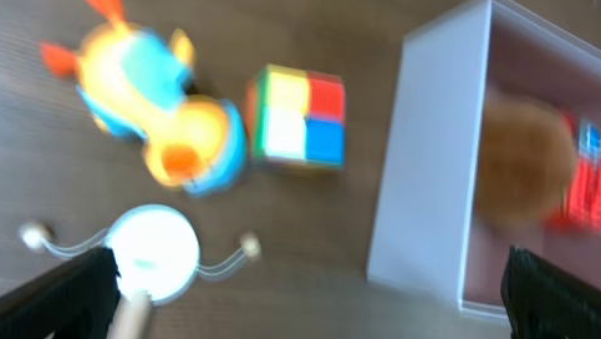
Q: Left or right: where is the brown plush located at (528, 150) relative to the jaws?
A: right
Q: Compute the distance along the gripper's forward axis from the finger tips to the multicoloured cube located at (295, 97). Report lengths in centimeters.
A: 15.0
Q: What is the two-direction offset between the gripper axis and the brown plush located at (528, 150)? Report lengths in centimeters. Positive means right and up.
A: [14.7, -6.4]
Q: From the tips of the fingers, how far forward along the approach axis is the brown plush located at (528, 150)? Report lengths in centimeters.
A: 16.7
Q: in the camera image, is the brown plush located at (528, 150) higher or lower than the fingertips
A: higher
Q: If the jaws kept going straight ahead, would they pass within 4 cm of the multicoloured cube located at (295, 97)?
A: yep
